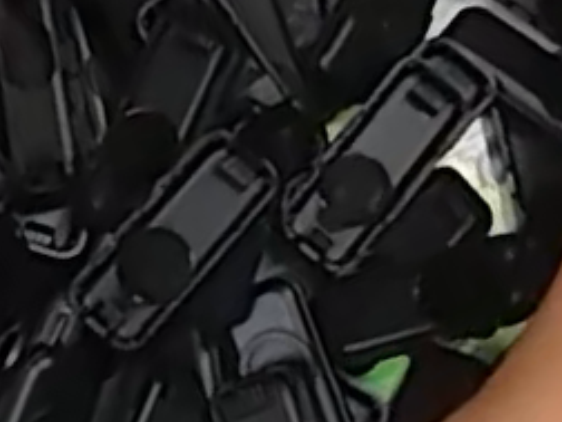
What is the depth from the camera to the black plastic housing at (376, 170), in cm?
26.0
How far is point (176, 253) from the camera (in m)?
0.25
